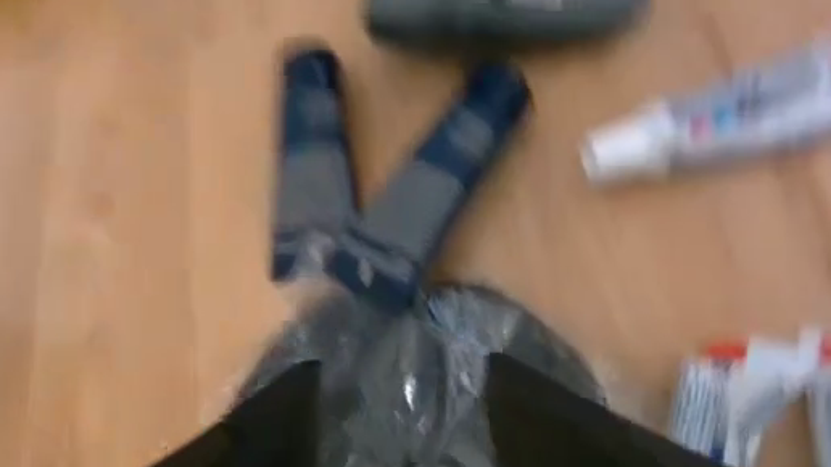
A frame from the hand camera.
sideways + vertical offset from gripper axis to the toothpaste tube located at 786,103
right: 13.9 centimeters, up: 5.2 centimeters
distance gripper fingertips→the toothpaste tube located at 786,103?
approx. 17.4 centimeters
